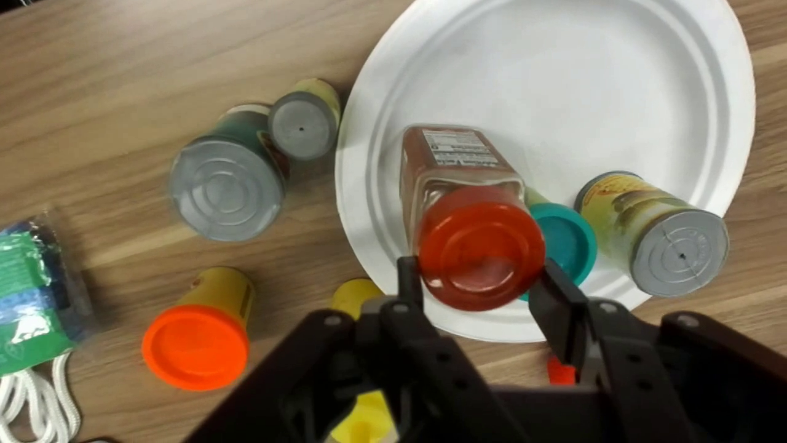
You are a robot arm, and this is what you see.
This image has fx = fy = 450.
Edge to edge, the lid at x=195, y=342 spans 0.051 m.
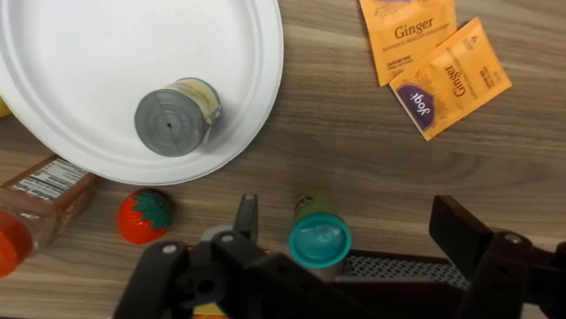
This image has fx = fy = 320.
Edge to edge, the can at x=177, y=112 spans 0.044 m.
